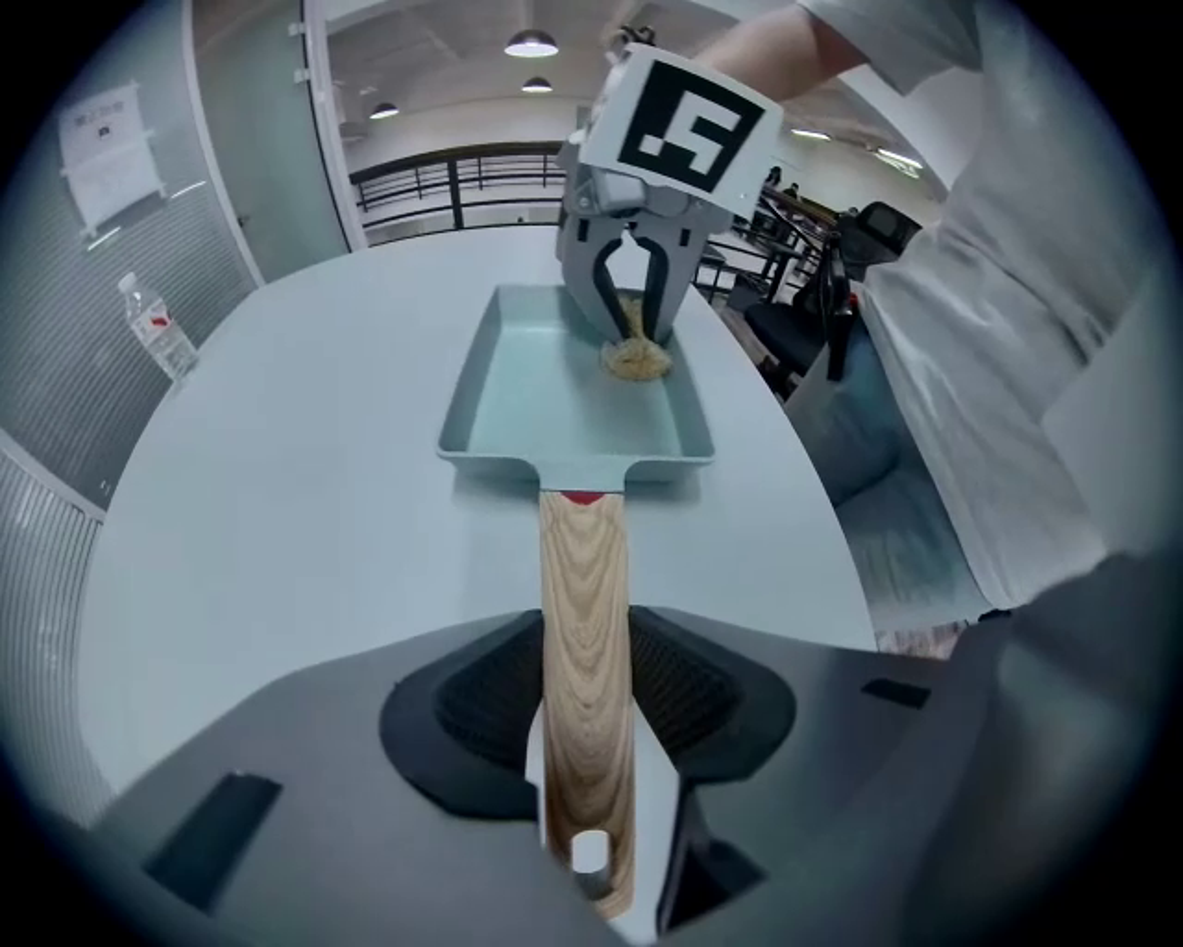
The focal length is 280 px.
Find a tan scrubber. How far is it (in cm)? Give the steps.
Pixel: (634, 359)
Edges: (600, 358), (643, 336)
Span in pixels = √((643 - 600)² + (358 - 336)²) = 48 px
Physical span ≈ 3.9 cm
Distance from the camera = focal length × physical span / span in pixels = 280 × 3.9 / 48 = 22.8 cm
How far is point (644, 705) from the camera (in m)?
0.082
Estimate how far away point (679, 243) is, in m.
0.148
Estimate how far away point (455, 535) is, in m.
0.153
